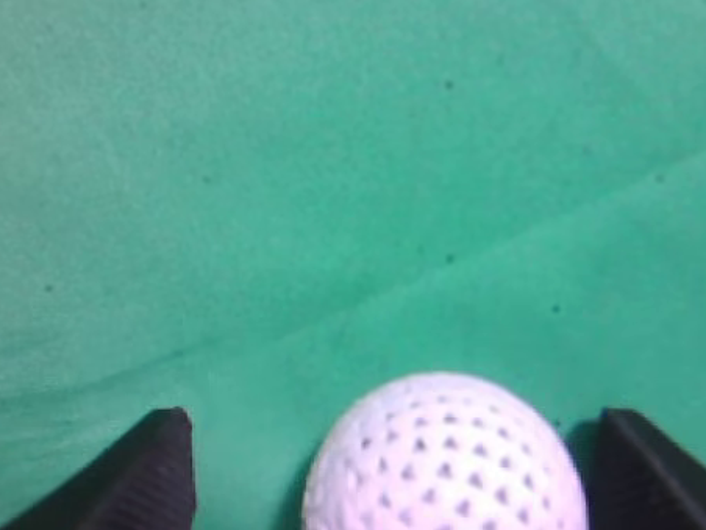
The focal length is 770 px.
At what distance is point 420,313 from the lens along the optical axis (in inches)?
5.19

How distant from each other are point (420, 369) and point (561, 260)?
31 mm

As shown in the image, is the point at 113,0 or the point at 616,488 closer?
the point at 616,488

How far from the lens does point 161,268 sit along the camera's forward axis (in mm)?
135

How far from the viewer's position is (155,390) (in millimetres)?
139

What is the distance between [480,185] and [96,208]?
0.217ft

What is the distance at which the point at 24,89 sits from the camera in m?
0.133

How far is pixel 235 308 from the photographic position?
0.135 metres

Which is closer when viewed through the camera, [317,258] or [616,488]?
[616,488]

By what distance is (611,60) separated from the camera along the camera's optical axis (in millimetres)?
123

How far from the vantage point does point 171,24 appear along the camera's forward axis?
12.9cm

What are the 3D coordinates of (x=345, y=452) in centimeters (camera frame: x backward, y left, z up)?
(-10.1, 0.1, -2.5)

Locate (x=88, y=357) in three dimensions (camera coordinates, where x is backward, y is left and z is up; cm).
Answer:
(-13.9, 4.7, -1.6)

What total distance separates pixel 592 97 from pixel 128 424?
0.322 ft

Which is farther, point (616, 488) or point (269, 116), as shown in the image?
point (269, 116)

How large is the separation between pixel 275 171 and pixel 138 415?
0.165 ft

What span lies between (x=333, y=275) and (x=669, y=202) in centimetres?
5.7

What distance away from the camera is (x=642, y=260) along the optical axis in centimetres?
12.7

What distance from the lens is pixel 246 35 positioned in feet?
0.421

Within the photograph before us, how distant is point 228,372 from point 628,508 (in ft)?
0.228

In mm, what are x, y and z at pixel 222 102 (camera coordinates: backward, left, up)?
(-130, 22, 27)
